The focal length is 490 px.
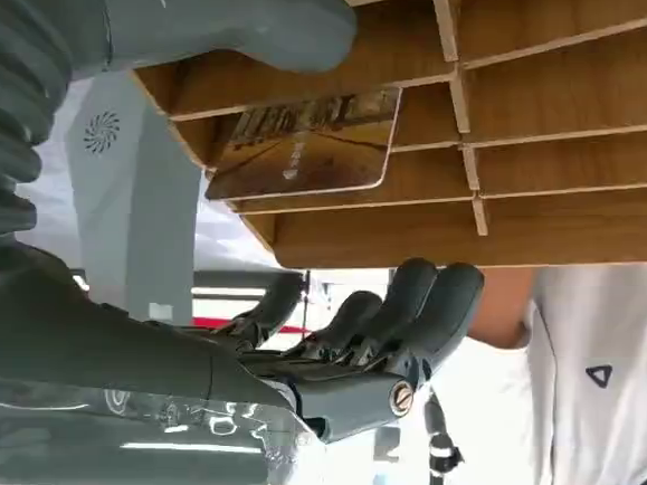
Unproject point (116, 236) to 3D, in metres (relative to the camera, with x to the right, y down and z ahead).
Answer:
(-0.502, -0.014, 1.223)

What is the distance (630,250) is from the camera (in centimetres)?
17.3

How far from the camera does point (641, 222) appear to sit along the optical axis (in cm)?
17.3

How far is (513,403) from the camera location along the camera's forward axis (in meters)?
0.66

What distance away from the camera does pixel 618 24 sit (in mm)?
115

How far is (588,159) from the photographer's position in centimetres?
16.1

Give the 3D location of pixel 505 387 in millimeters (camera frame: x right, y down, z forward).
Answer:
(260, 206, 664)

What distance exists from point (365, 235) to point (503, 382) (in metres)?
0.54

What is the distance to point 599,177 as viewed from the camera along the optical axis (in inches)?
6.20

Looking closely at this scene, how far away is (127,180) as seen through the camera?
126.0 centimetres

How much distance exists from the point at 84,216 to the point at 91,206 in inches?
1.16

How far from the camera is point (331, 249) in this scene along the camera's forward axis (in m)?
0.23

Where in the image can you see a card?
(305,146)
